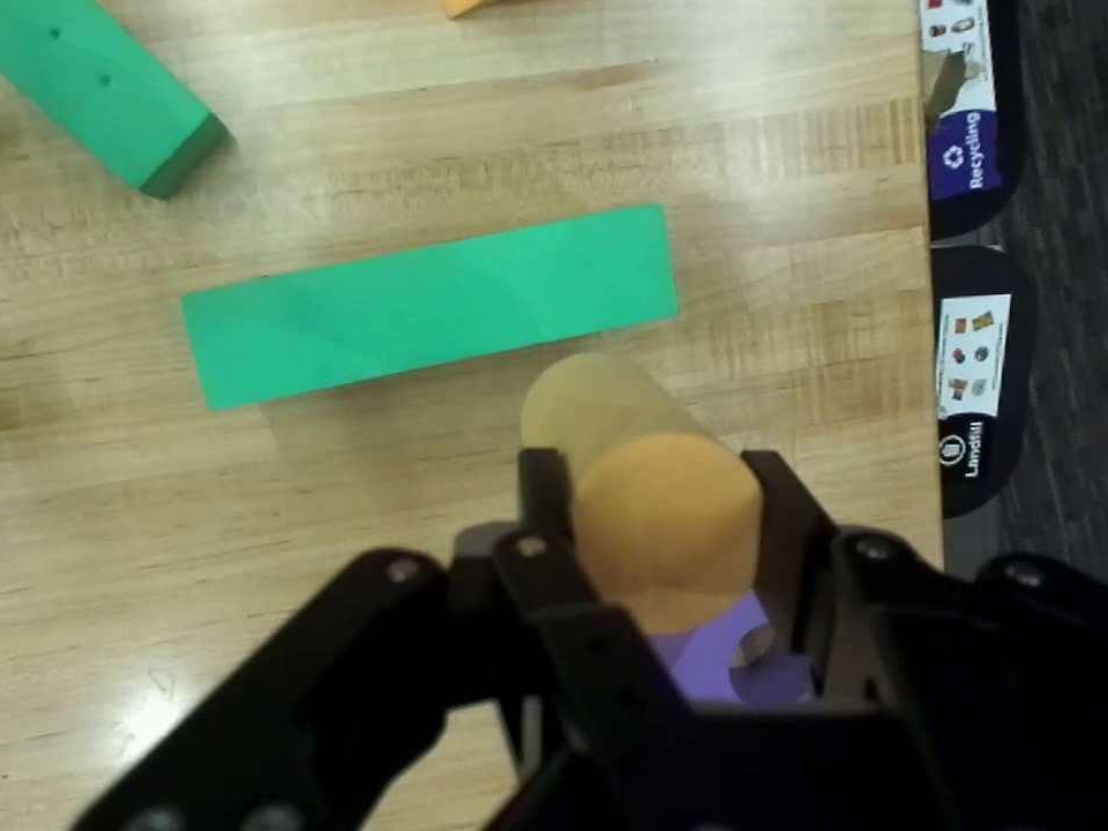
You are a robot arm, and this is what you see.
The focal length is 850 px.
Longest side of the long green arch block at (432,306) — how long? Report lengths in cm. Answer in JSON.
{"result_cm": 15.1}
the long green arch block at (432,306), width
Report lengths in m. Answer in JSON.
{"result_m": 0.036}
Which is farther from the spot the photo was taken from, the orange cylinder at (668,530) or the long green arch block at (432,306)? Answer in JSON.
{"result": "long green arch block"}
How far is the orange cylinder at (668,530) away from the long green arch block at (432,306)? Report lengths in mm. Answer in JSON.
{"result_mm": 137}
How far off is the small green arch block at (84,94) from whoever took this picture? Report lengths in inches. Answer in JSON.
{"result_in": 10.8}
